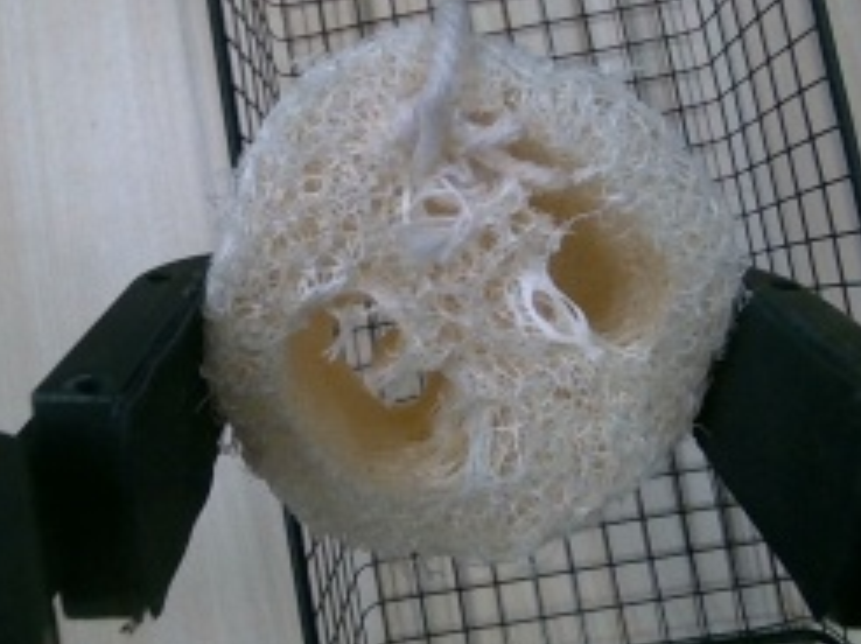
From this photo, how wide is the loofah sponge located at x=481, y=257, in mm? roughly 56 mm
